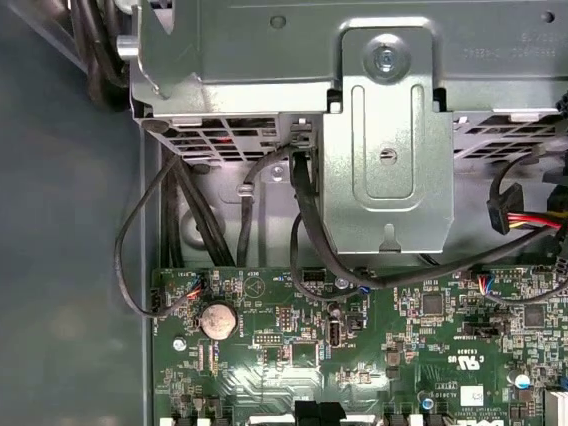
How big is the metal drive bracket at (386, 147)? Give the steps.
Physical size: about 8.3 cm
Edge pixels: (386, 28), (386, 251)
Size in the image = 251 - 28 = 223 px
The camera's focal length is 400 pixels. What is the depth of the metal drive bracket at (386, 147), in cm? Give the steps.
Distance = focal length * physical size / size in the image = 400 * 8.3 / 223 = 14.9 cm
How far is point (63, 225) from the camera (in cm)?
14.8
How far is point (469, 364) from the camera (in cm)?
22.6
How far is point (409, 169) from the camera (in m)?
0.146
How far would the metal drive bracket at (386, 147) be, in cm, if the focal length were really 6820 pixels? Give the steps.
Distance = focal length * physical size / size in the image = 6820 * 8.3 / 223 = 253.8 cm
